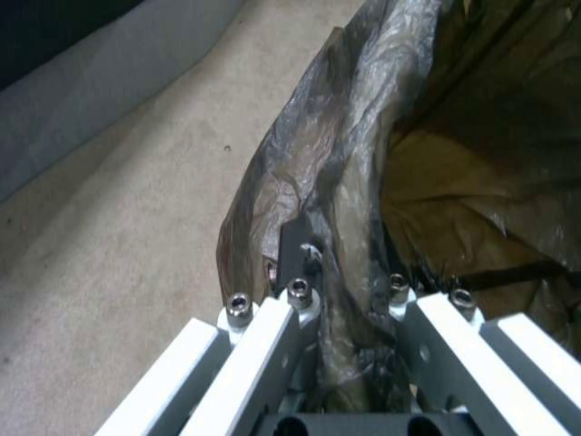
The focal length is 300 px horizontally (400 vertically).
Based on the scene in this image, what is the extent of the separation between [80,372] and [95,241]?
0.612 feet

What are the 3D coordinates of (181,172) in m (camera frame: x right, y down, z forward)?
(-0.228, -0.074, 0.618)

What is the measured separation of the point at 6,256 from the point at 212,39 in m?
0.688

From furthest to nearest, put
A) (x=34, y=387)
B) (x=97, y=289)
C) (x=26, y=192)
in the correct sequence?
1. (x=26, y=192)
2. (x=97, y=289)
3. (x=34, y=387)

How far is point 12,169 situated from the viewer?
575 mm

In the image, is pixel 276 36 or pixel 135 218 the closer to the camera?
pixel 135 218

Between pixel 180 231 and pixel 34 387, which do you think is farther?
pixel 180 231

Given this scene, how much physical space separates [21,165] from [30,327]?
0.300 m

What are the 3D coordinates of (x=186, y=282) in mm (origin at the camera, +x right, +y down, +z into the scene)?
(-166, 76, 473)

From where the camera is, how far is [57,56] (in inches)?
22.03

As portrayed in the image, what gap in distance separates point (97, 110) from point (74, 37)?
131 mm

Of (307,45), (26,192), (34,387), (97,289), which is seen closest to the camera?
(34,387)

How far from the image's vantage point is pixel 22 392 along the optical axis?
0.382 m

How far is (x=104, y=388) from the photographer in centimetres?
38.4

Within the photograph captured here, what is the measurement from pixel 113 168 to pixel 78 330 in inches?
11.55

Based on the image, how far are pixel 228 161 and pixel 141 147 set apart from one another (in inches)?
8.16

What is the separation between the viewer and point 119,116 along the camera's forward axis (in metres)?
0.722

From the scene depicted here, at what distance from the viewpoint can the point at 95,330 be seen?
1.407 ft

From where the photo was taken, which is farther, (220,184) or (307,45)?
(307,45)

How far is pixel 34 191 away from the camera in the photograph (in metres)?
0.592

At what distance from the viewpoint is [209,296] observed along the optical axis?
46.0cm

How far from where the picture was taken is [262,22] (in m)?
1.068

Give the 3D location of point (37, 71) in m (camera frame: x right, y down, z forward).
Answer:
(-0.471, -0.207, 0.541)
